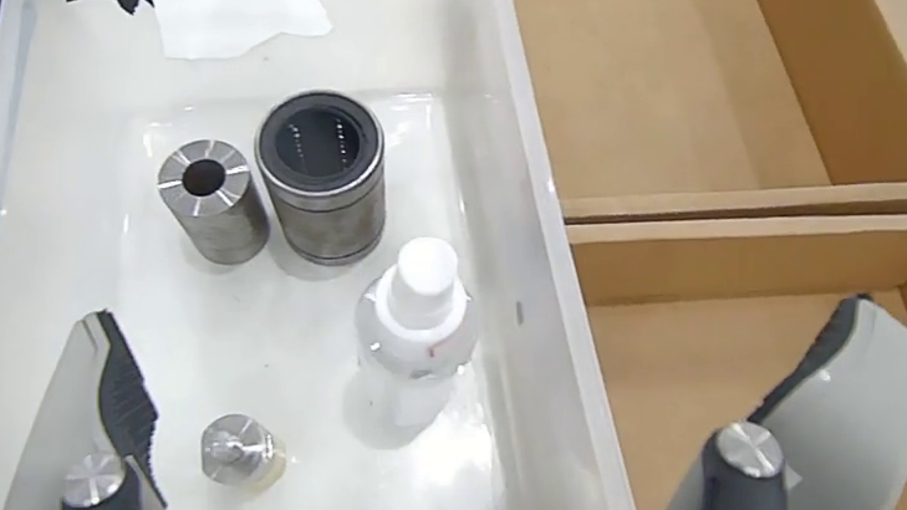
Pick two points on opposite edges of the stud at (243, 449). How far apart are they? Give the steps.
True span ≈ 2.6 cm
Opposite edges: (232, 488), (253, 418)
Span in the image = √((253 − 232)² + (488 − 418)²) = 73 px
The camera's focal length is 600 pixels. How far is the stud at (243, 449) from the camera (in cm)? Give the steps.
Depth = focal length × true span / span in the image = 600 × 2.6 / 73 = 21.4 cm
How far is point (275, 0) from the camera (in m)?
0.27
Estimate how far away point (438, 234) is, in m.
0.30
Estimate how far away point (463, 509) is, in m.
0.26
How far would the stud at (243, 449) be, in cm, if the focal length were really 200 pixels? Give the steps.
Depth = focal length × true span / span in the image = 200 × 2.6 / 73 = 7.1 cm
